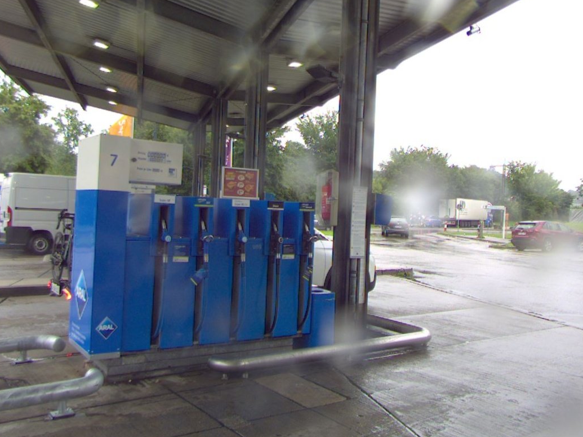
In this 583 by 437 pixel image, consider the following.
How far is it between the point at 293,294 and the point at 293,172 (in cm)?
5493

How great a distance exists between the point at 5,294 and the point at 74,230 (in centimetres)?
482

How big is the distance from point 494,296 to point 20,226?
1344 cm

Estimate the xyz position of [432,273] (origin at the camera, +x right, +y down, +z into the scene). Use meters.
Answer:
(3.40, 1.28, 13.77)

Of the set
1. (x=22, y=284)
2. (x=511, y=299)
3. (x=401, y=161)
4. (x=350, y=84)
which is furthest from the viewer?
(x=401, y=161)

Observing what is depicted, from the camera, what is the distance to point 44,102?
42885 millimetres

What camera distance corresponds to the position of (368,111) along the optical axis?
668cm

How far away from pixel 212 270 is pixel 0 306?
4236 mm

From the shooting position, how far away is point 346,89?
21.3ft

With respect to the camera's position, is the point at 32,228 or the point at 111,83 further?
the point at 111,83

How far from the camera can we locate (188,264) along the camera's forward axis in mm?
5011

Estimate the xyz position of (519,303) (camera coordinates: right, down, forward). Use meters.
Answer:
(3.80, 1.37, 9.59)

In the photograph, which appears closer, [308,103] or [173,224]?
[173,224]

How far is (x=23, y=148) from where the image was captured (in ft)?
133

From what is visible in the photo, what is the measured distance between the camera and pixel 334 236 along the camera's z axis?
21.3ft

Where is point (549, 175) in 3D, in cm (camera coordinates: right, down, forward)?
(3549, -572, 7889)

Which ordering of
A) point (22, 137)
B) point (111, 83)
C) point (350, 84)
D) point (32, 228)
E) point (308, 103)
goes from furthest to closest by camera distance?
1. point (22, 137)
2. point (308, 103)
3. point (111, 83)
4. point (32, 228)
5. point (350, 84)

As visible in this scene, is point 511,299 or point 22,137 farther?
point 22,137

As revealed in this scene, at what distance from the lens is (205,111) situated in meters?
21.6

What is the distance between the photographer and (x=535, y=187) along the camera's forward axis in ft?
265

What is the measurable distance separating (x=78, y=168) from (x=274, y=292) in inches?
86.3

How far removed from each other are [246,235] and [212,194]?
52 cm

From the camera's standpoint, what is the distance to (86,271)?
4520 mm
